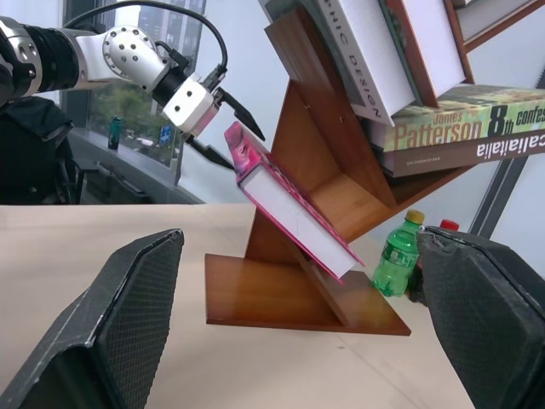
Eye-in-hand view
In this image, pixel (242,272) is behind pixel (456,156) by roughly 15.1 centimeters.
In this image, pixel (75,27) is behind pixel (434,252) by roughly 29.5 centimeters.
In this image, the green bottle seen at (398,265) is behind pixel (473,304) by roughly 47.6 centimeters.
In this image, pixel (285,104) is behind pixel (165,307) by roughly 41.4 centimeters.
